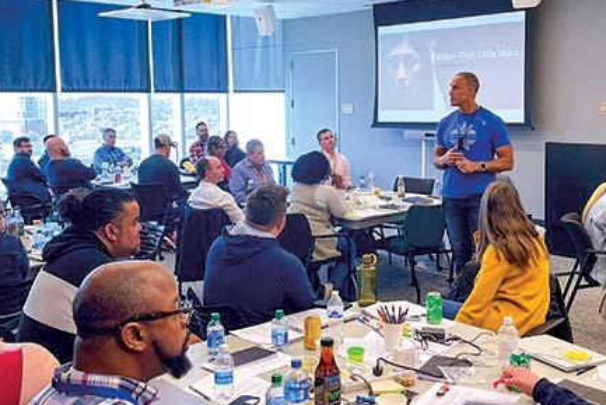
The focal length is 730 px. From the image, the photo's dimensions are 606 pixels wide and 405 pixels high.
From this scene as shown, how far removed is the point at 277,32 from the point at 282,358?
964 centimetres

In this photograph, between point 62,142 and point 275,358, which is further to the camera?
point 62,142

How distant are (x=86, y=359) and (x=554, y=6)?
7958 mm

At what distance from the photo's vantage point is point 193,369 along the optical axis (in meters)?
2.64

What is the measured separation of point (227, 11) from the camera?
36.2 feet

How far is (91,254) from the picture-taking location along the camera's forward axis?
117 inches

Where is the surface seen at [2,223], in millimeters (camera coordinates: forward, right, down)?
(3934, -1598, 109)

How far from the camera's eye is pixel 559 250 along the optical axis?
764 centimetres

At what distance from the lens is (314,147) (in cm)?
1153

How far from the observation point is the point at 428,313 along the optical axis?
3.08 metres

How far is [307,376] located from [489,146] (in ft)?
12.4

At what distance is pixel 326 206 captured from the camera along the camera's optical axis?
5799 mm

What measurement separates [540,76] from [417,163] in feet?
7.25

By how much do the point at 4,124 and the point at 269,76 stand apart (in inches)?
164

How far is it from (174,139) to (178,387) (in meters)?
9.16

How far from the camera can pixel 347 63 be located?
35.5 feet

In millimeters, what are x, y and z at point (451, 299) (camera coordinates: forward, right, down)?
(3917, 802, 520)

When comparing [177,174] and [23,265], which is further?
[177,174]

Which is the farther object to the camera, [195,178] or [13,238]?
[195,178]

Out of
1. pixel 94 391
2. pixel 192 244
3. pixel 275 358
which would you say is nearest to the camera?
pixel 94 391

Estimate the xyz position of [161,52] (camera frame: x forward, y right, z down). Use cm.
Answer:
(1099, -213, -227)

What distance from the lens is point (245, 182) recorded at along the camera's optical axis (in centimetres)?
748

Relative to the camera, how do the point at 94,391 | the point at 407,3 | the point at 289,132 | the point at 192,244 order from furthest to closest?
the point at 289,132
the point at 407,3
the point at 192,244
the point at 94,391
